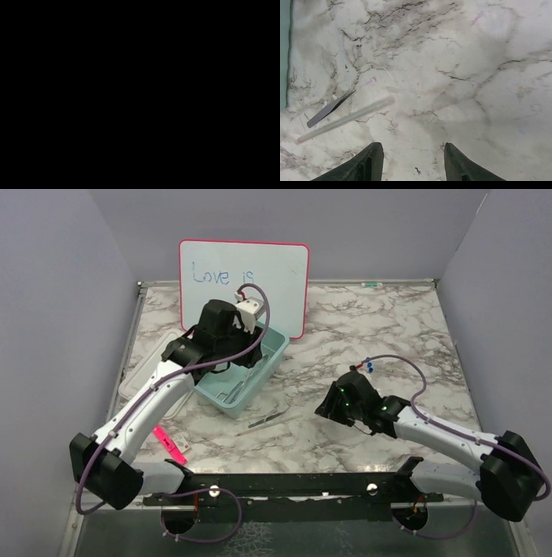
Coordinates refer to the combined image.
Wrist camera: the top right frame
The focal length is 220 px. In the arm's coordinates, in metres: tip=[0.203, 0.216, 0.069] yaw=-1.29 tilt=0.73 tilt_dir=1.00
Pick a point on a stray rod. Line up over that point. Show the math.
Stray rod: pixel (345, 120)
Going straight down, the gripper lands at: (446, 122)
Error right in the picture ≈ -0.132 m
Error up in the picture ≈ -0.020 m
Picture right, in the arm's axes = (cos(yaw), sin(yaw)) = (cos(-1.29), sin(-1.29)) = (0.277, -0.961)
Picture up, in the arm's axes = (-sin(yaw), cos(yaw)) = (0.961, 0.277)
Move = error right * picture right + error up * picture up = -0.132 * (0.277, -0.961) + (-0.020) * (0.961, 0.277) = (-0.056, 0.121) m
New position = tip + move = (0.203, 0.216) + (-0.056, 0.121) = (0.147, 0.337) m
Length of the move = sqrt((-0.056)^2 + 0.121^2) = 0.133 m
Lined up already (within 0.02 m)? 0.133 >= 0.02, so no
